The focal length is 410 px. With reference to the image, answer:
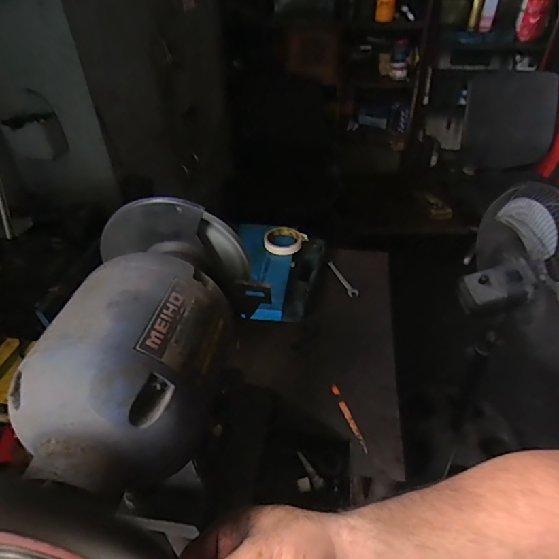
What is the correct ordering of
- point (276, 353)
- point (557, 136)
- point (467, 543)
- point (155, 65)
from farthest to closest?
1. point (557, 136)
2. point (155, 65)
3. point (276, 353)
4. point (467, 543)

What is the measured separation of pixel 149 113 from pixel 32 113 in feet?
1.250

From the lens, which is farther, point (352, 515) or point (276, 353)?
point (276, 353)

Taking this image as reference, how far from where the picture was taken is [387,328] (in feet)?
3.015

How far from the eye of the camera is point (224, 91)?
2.230 meters

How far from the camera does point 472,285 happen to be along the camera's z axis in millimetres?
1018

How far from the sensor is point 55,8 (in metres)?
0.899

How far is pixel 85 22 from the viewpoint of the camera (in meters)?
0.971

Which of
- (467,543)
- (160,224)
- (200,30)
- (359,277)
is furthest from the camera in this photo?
(200,30)

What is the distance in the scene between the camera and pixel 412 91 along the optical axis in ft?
8.234

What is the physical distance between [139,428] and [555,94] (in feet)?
8.815

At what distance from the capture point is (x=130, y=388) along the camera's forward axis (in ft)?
0.842

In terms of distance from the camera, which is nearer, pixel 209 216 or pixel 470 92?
pixel 209 216

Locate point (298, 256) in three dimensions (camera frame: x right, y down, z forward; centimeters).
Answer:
(4.8, -5.7, 101.9)

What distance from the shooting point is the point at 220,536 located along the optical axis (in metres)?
0.306

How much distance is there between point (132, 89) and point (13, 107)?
32.1 cm

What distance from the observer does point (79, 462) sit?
249 millimetres

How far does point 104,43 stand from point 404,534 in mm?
1240

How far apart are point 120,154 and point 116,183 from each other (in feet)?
0.266

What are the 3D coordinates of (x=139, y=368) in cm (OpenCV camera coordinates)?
(-9.1, 5.7, 26.5)

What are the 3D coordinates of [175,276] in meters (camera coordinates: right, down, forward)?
(-0.084, -0.002, 0.330)

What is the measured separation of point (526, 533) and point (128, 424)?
29.6cm
